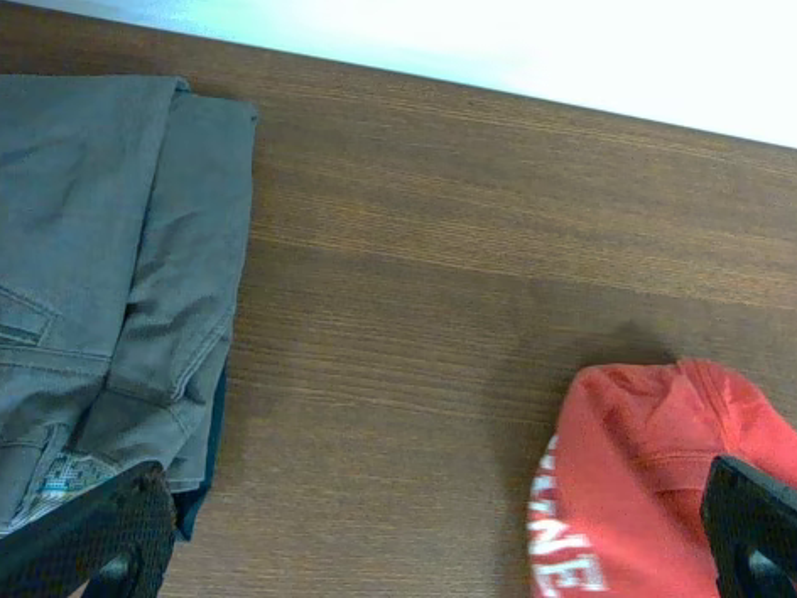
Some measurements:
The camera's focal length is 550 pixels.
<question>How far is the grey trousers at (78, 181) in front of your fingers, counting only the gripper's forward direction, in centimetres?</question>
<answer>22.0</answer>
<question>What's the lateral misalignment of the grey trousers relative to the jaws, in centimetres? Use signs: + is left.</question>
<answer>19.7</answer>
